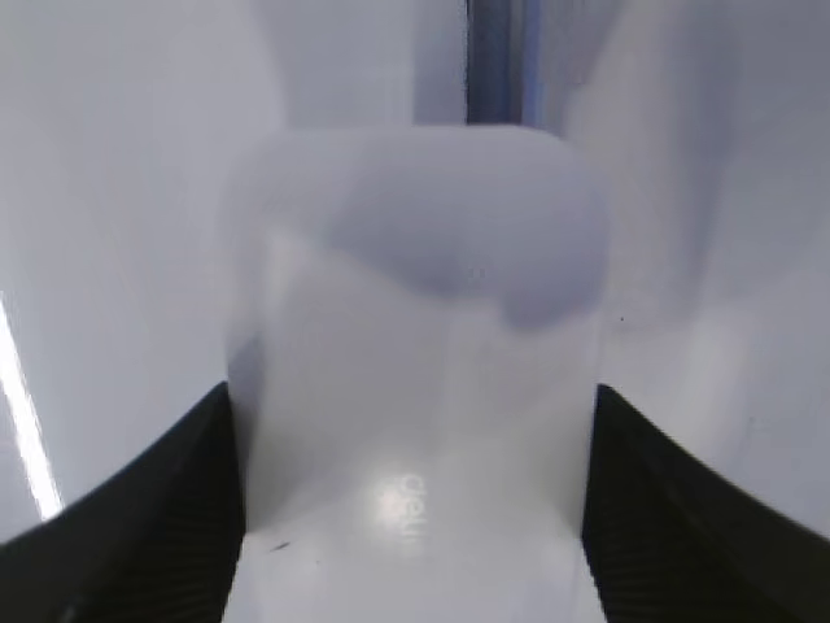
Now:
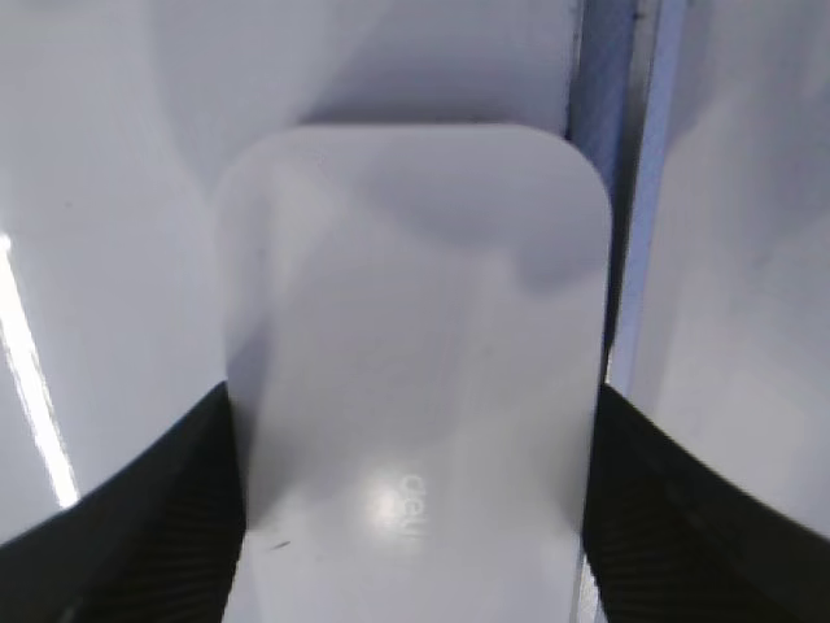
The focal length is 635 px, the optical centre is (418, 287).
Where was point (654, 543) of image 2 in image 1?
on the gripper
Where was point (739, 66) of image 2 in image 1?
out of view
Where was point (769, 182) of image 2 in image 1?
[639, 46]
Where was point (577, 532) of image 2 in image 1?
moved
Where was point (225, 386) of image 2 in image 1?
on the gripper
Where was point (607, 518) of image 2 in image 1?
on the gripper
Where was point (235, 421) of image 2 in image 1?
on the gripper
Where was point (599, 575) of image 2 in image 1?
on the gripper
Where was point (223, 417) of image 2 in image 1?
on the gripper
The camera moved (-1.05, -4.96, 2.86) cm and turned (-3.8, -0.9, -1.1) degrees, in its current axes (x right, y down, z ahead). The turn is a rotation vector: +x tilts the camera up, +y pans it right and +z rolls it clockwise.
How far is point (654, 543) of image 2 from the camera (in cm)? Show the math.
Same point in image 1: it moves with the camera, so can't triangulate
Depth: about 8.3 cm
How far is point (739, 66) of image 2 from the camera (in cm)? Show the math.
Same point in image 1: out of view, so can't triangulate
Depth: about 11.9 cm
